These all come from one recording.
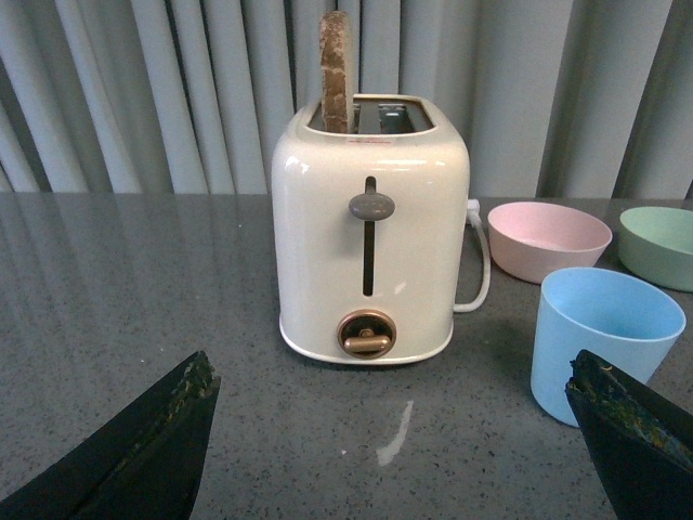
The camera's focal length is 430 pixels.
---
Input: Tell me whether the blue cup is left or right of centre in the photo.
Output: right
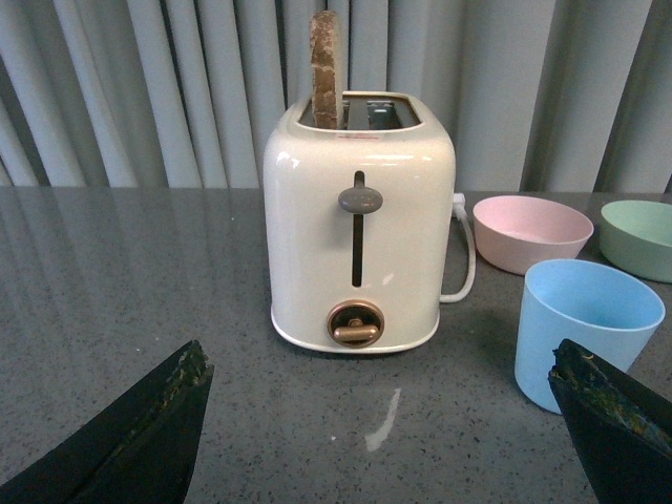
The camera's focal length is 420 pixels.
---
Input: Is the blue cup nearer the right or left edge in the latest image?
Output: right
